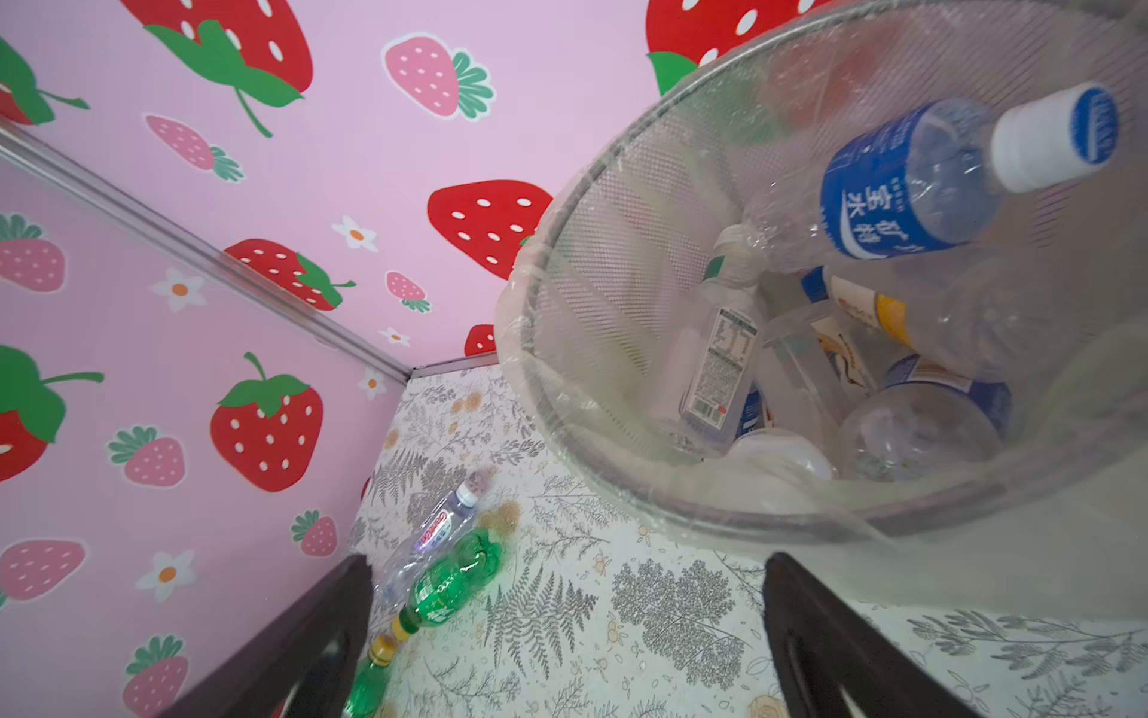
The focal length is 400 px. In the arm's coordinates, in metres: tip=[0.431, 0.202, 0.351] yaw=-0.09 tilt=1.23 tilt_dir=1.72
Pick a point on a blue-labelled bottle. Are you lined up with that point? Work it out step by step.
Blue-labelled bottle: pixel (910, 190)
Going straight down, the gripper lands at: (798, 665)
Offset right in the image ~ 0.136 m
Offset up in the image ~ 0.146 m
Image right, in the arm's axes = (cos(yaw), sin(yaw)) = (cos(-0.09), sin(-0.09)) = (0.996, -0.090)
Image up, in the arm's axes = (-sin(yaw), cos(yaw)) = (0.090, 0.996)
Move = offset right * image right + offset up * image up = 0.136 * (0.996, -0.090) + 0.146 * (0.090, 0.996) = (0.149, 0.133) m
Target = tip + move = (0.431, 0.202) + (0.149, 0.133) = (0.580, 0.335) m
Length of the move = sqrt(0.149**2 + 0.133**2) = 0.200 m
Lined up (within 0.02 m)? 0.200 >= 0.02, so no
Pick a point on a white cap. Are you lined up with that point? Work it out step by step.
White cap: pixel (1034, 163)
Going straight down, the gripper lands at: (798, 665)
Offset right in the image ~ 0.169 m
Offset up in the image ~ 0.129 m
Image right, in the arm's axes = (cos(yaw), sin(yaw)) = (cos(-0.09), sin(-0.09)) = (0.996, -0.090)
Image up, in the arm's axes = (-sin(yaw), cos(yaw)) = (0.090, 0.996)
Move = offset right * image right + offset up * image up = 0.169 * (0.996, -0.090) + 0.129 * (0.090, 0.996) = (0.180, 0.113) m
Target = tip + move = (0.431, 0.202) + (0.180, 0.113) = (0.611, 0.315) m
Length of the move = sqrt(0.180**2 + 0.113**2) = 0.213 m
Lined up (within 0.02 m)? 0.213 >= 0.02, so no
